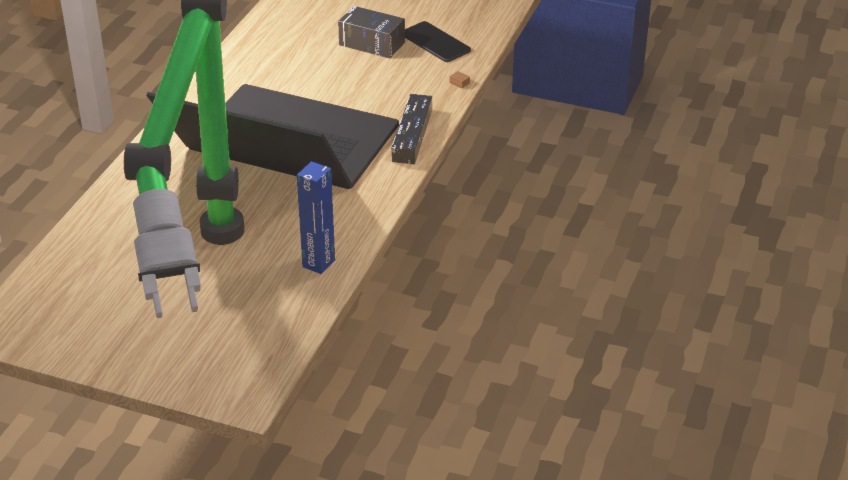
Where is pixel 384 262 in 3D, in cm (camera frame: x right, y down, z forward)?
(-10.0, 5.7, 381.9)

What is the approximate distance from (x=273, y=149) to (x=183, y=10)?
40.1 centimetres

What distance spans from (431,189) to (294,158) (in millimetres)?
1270

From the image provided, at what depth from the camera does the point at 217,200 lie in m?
2.694

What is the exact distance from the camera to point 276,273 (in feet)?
8.788

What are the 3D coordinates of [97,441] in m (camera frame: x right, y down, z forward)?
(-0.724, 0.447, 3.331)

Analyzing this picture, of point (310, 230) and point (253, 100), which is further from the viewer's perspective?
point (253, 100)

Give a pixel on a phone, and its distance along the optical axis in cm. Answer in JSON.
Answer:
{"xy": [436, 41], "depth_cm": 328.2}

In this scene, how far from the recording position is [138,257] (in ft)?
7.812

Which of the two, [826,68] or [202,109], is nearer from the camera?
[202,109]

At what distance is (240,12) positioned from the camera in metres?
4.795

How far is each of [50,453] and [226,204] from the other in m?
0.926

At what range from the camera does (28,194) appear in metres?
4.041

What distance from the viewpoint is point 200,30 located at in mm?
2489

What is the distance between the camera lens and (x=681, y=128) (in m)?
4.291

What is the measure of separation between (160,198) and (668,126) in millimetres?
2216

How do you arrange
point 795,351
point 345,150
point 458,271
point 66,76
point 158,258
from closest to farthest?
point 158,258 → point 345,150 → point 795,351 → point 458,271 → point 66,76

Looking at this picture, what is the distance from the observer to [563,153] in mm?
4194
